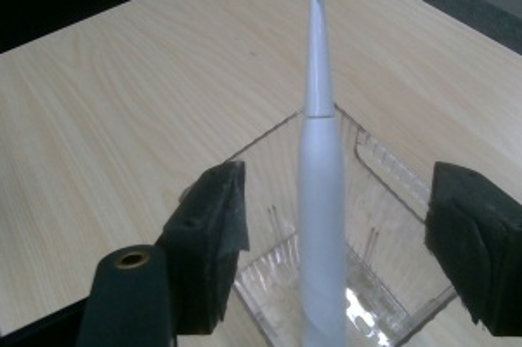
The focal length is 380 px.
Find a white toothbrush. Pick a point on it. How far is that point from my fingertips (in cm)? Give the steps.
Where the fingertips would meet: pixel (332, 184), depth ≈ 11.2 cm
White toothbrush: pixel (319, 148), depth ≈ 18.0 cm
Ahead = object depth - fingertip depth = 18.0 - 11.2 = 6.8 cm
Right of the fingertips ≈ -0.1 cm
Down from the fingertips ≈ -1.3 cm
Straight-line distance = √(ahead² + right² + down²) = √(6.8² + (-0.1)² + (-1.3)²) = 6.9 cm
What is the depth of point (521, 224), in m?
0.069
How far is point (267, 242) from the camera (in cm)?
25.5
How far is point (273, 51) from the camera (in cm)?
39.2
